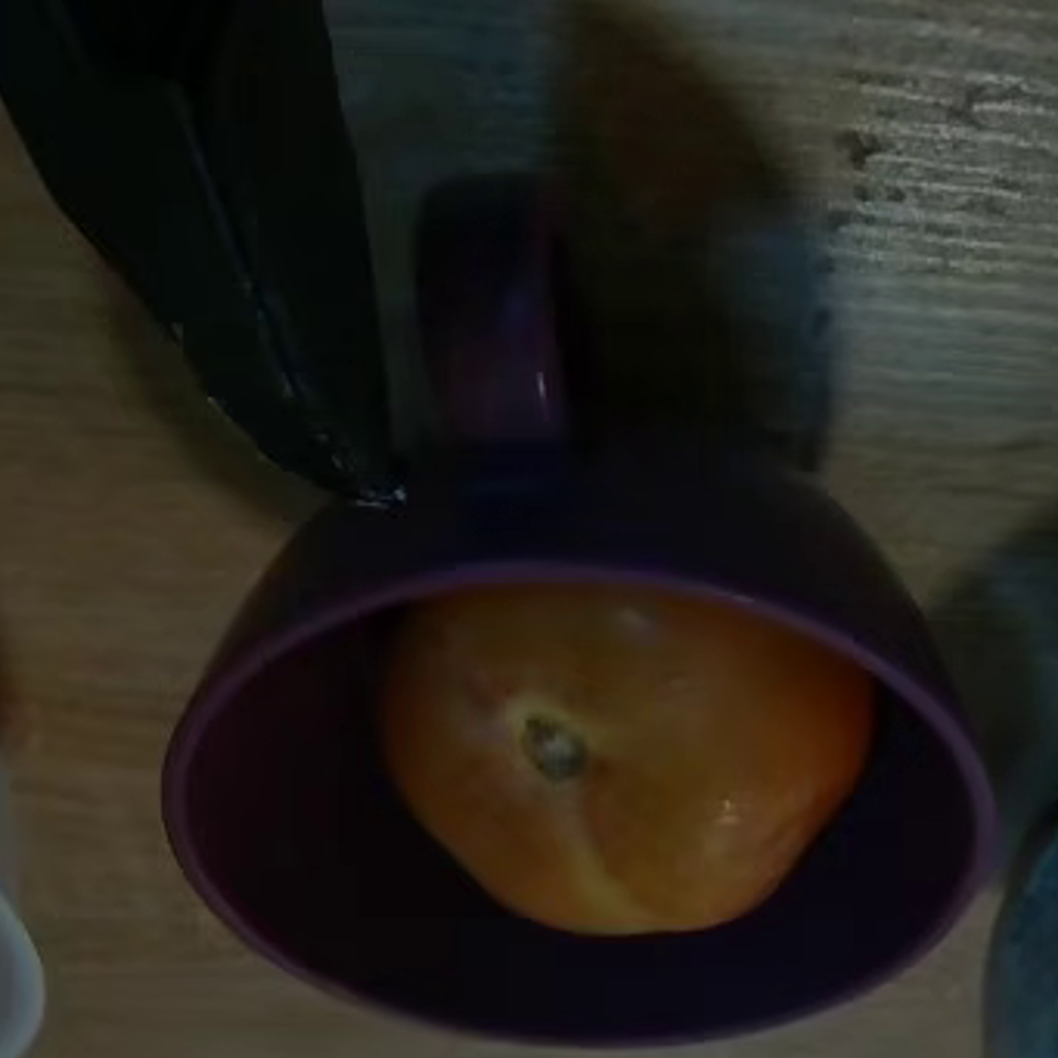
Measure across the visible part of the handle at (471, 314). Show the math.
Physical size ≈ 1.5 cm
Opposite edges: (420, 316), (557, 311)
Apparent size = √((557 − 420)² + (316 − 311)²) = 137 px
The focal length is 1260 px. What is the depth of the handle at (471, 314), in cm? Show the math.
Depth = focal length × physical size / apparent size = 1260 × 1.5 / 137 = 13.8 cm
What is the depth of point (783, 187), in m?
0.158
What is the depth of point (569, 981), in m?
0.183
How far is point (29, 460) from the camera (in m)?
0.185
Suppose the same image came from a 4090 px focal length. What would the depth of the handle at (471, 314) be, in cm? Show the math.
Depth = focal length × physical size / apparent size = 4090 × 1.5 / 137 = 44.8 cm
